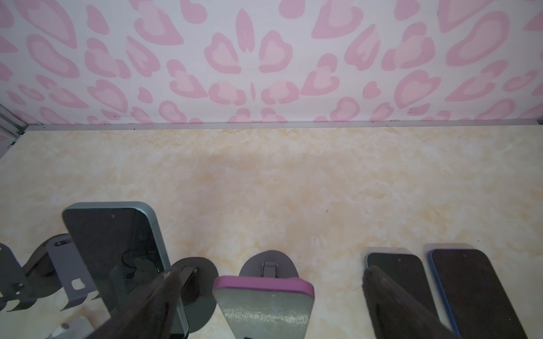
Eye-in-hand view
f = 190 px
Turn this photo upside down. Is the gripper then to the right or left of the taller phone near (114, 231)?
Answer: left
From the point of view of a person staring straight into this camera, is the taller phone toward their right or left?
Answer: right
